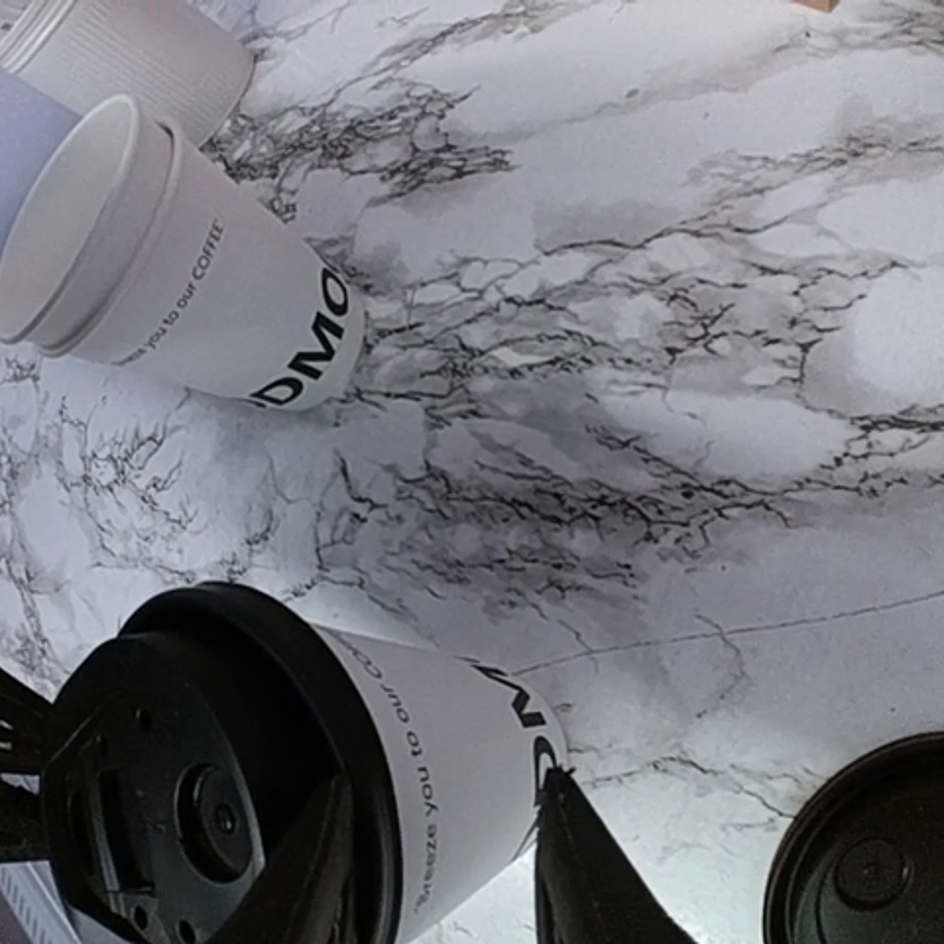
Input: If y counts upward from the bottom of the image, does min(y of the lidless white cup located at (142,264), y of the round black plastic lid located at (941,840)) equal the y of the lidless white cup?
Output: No
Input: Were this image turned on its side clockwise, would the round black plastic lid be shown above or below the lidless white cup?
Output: Below
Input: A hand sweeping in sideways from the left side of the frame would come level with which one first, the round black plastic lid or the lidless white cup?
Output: The lidless white cup
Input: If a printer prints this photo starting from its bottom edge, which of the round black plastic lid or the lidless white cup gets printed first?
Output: The round black plastic lid
